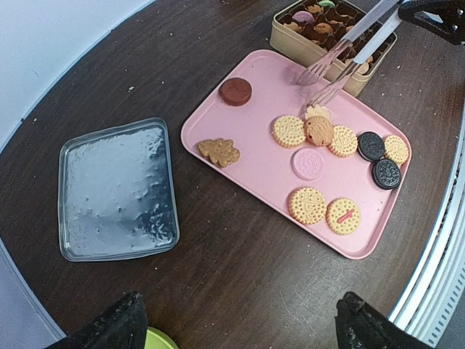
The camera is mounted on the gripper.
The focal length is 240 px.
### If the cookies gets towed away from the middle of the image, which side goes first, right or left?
Right.

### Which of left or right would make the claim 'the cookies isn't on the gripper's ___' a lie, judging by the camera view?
Right.

